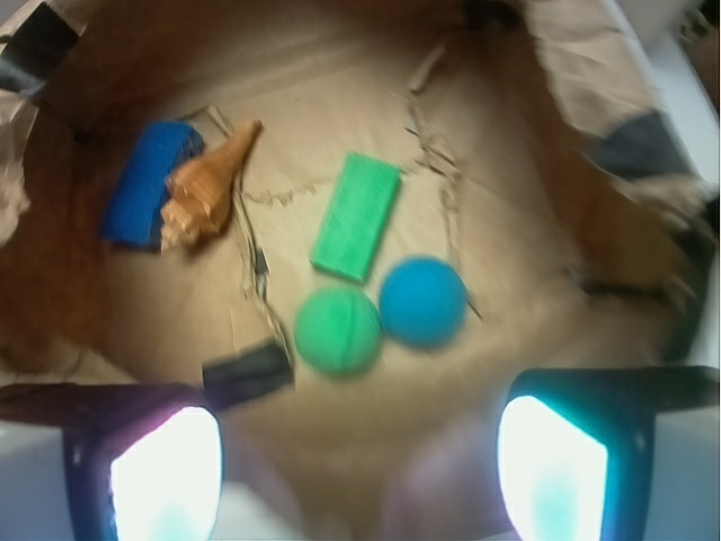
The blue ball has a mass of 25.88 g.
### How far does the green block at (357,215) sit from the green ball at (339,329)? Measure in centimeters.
6.1cm

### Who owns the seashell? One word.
Unknown

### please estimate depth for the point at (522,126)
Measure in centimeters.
19.7cm

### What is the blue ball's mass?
The blue ball's mass is 25.88 g.

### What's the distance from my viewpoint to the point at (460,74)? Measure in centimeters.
20.6cm

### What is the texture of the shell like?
The shell is spiralled, with ridges and knobbly bumps.

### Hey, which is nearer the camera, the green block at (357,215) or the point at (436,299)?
The point at (436,299)

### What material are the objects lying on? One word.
Cardboard

